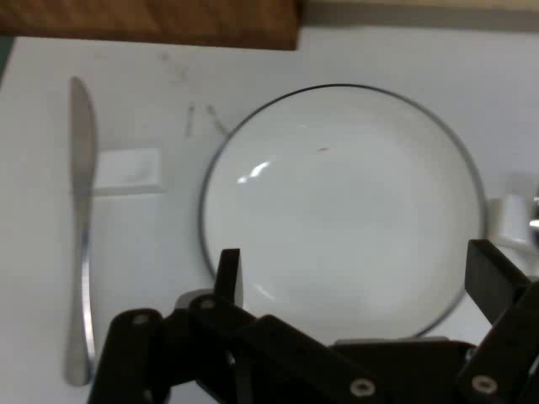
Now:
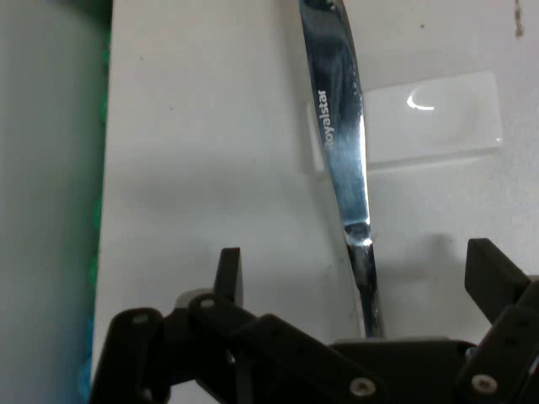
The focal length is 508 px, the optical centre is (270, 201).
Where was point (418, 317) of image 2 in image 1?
[107, 277]
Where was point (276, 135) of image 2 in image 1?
[58, 173]
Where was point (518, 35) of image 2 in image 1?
[187, 136]
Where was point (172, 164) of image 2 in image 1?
[0, 184]
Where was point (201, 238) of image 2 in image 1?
[4, 226]
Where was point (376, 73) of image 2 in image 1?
[115, 146]
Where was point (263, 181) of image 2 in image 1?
[45, 197]
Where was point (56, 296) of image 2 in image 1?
out of view
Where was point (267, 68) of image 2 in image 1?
[63, 138]
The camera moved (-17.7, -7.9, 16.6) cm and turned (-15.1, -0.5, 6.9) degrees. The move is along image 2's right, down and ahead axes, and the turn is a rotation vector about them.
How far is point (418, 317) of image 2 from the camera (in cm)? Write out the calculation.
In image 1: (107, 277)
Lens distortion: small
With the camera's turn undone = (107, 277) rotated by (15.1, 0.5, -6.9) degrees = (116, 161)
Shift in x = 116 - 418 = -302 px
Pixels from centre = 116 - 270 = -154 px
Depth = (focal length * move right - pixels from centre * move ahead) / shift = (508 * (-17.7) - (-154) * 16.6) / (-302) = (-8991.6 - (-2556.4)) / (-302) = -6435.2 / (-302) = 21.3 cm
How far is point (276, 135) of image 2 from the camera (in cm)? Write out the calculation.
In image 1: (58, 173)
Lens distortion: small
With the camera's turn undone = (58, 173) rotated by (15.1, 0.5, -6.9) degrees = (44, 61)
Shift in x = 44 - 276 = -232 px
Pixels from centre = 44 - 270 = -226 px
Depth = (focal length * move right - pixels from centre * move ahead) / shift = (508 * (-17.7) - (-226) * 16.6) / (-232) = (-8991.6 - (-3751.6)) / (-232) = -5240 / (-232) = 22.6 cm
